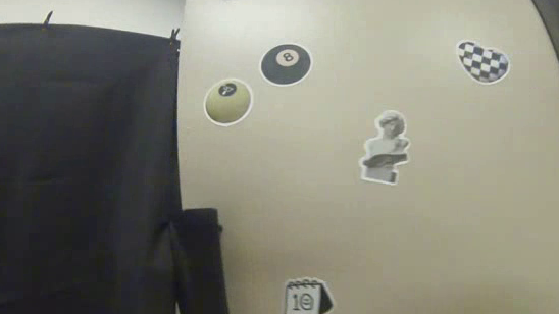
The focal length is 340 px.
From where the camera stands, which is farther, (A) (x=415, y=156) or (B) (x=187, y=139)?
(B) (x=187, y=139)

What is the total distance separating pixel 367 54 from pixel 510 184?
0.561 feet

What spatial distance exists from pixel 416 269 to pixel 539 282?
121 mm

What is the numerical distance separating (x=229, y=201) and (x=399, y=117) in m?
0.172

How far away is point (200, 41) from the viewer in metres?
0.327

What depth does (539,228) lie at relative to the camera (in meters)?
0.206

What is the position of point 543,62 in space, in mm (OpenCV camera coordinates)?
(229, -118, 216)

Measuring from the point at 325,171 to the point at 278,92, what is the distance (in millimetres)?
92

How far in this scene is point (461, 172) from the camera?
233 millimetres

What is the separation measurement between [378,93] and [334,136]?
56 mm

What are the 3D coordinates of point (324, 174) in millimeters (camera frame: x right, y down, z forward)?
(38, 16, 269)

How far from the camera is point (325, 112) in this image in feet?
0.898

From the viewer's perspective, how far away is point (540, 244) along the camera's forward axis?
0.668ft

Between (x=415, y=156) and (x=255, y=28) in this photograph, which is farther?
(x=255, y=28)

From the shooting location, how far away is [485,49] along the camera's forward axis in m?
0.235

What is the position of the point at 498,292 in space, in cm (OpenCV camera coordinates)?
(18.8, 12.0, 21.0)

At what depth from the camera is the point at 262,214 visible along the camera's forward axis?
11.25 inches

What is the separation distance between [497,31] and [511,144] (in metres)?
0.123

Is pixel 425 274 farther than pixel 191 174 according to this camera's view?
No

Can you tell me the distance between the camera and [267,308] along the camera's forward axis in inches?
10.90

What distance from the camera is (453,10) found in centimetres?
24.5
